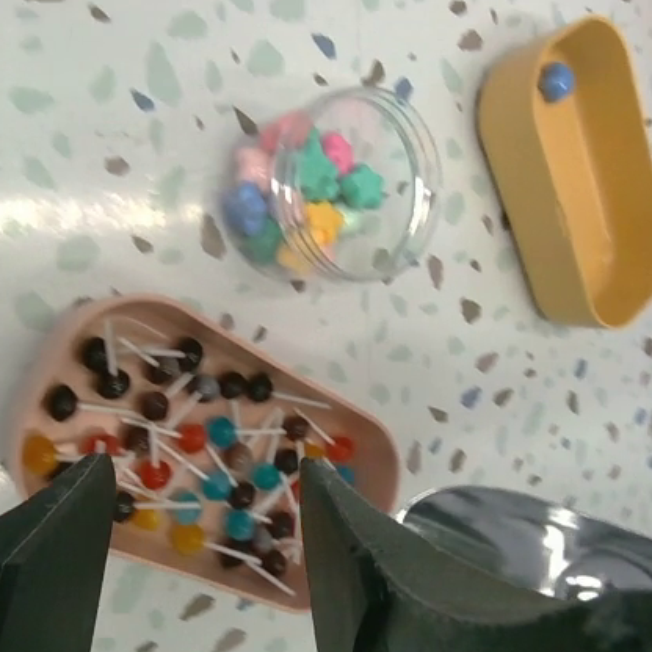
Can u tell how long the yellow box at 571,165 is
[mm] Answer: 189 millimetres
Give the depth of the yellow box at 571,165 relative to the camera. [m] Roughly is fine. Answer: 0.42 metres
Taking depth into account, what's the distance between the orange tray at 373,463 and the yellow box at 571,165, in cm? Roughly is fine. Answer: 26 centimetres
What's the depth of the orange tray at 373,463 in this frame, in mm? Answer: 322 millimetres
